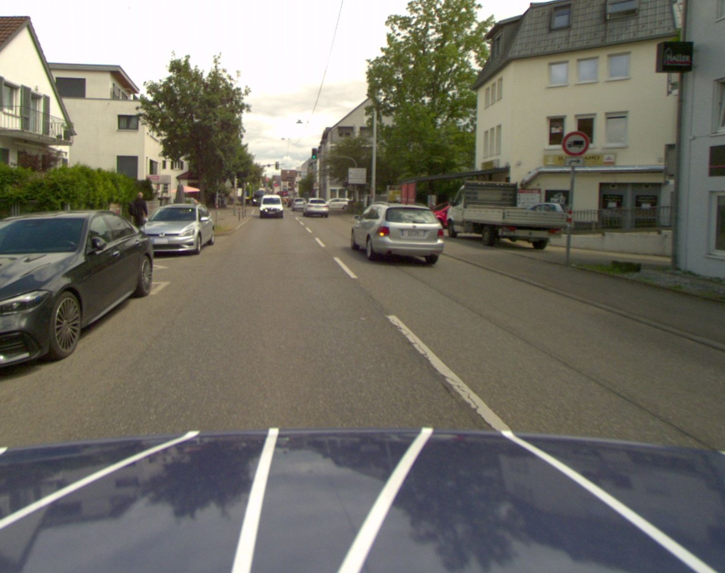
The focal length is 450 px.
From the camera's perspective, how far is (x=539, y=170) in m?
25.0

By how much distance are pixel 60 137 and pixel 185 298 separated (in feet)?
55.6

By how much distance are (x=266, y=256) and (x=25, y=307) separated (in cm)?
925

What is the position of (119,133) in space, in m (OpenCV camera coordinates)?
(-16.16, -9.88, 26.48)

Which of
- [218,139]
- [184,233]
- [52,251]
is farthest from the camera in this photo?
[218,139]

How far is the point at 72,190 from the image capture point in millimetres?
11461

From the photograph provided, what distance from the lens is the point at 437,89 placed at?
3954 cm

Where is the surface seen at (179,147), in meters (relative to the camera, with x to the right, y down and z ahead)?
(-7.37, -5.44, 16.60)

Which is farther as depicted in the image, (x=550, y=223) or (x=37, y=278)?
(x=550, y=223)

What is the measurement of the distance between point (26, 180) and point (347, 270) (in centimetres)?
951

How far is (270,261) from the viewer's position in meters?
11.8

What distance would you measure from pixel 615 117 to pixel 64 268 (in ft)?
84.6

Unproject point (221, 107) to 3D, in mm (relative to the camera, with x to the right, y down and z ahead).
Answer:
(-5419, -6726, 15817)

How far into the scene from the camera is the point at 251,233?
20300mm

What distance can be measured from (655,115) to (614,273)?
15150mm

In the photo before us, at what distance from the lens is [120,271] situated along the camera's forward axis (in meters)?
5.71

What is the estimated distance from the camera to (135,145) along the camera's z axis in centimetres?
2694

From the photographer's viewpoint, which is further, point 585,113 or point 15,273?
point 585,113

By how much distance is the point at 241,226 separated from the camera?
23871 mm

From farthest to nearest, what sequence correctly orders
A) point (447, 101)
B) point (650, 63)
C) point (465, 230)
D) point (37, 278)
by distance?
point (447, 101) > point (650, 63) > point (465, 230) > point (37, 278)

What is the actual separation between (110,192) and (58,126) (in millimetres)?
8746

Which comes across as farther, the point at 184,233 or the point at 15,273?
the point at 184,233

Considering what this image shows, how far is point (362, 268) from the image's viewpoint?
11054mm
